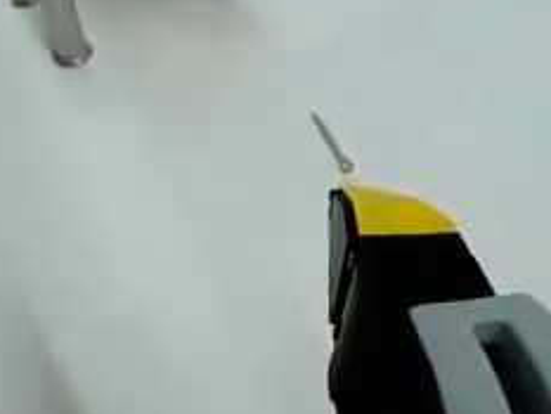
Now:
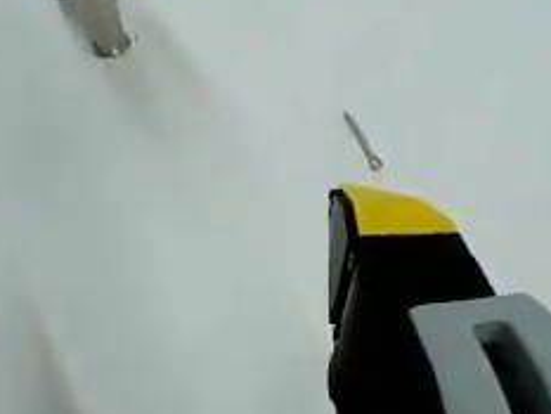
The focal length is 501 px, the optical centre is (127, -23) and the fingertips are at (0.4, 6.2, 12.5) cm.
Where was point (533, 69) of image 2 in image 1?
[512, 62]
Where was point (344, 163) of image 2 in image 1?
[318, 166]
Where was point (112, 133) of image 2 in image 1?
[89, 136]
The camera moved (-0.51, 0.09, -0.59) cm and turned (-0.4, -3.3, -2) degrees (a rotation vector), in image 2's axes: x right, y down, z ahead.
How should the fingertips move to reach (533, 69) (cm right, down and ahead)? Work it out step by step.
Match in image 1: (512, 62)
Lens distortion: too large to triangulate
Depth ~ 22.9 cm
Right of the camera ~ 24.9 cm
Down from the camera ~ 5.7 cm
From the fingertips = (right, down, depth) - fingertips = (24.9, 5.7, 22.9) - (0.4, 6.2, 12.5) = (24.5, -0.5, 10.4) cm
Between the fingers? no
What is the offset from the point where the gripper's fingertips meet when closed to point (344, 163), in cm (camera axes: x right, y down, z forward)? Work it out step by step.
Match in image 1: (318, 166)
Lens distortion: too large to triangulate
Depth ~ 21.7 cm
Right of the camera ~ 10.6 cm
Down from the camera ~ 9.1 cm
From the fingertips = (right, down, depth) - fingertips = (10.6, 9.1, 21.7) - (0.4, 6.2, 12.5) = (10.2, 2.9, 9.2) cm
Between the fingers? no
